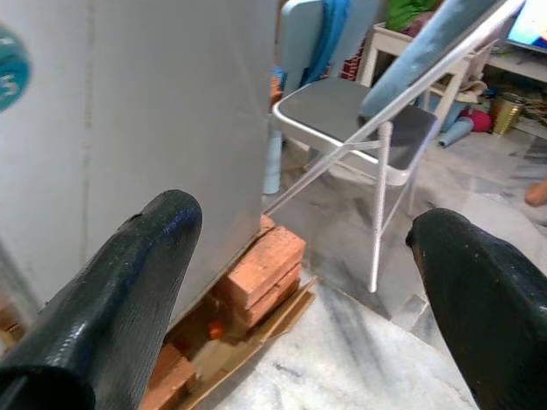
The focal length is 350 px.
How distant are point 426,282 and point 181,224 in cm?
6.6

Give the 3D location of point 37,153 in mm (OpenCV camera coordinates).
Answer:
(-202, -44, 299)

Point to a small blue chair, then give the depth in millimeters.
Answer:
[299,37], 908 millimeters

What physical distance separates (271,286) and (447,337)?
754 millimetres

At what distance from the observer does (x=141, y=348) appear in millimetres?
69

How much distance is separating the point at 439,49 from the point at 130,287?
2.573 ft

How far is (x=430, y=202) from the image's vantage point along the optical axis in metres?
1.324

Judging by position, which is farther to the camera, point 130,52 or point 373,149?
point 373,149

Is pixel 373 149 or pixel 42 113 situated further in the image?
pixel 373 149

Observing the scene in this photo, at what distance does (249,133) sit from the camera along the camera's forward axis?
590 millimetres

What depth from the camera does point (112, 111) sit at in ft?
1.127

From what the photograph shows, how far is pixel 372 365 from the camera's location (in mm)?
843

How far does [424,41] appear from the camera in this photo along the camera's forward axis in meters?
0.700

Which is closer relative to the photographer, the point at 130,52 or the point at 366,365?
the point at 130,52

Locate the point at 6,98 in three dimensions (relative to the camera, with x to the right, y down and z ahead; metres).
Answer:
(-0.200, -0.080, 0.262)

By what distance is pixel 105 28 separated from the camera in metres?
0.302

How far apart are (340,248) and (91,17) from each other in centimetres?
93.7

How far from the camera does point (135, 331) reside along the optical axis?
0.066 m
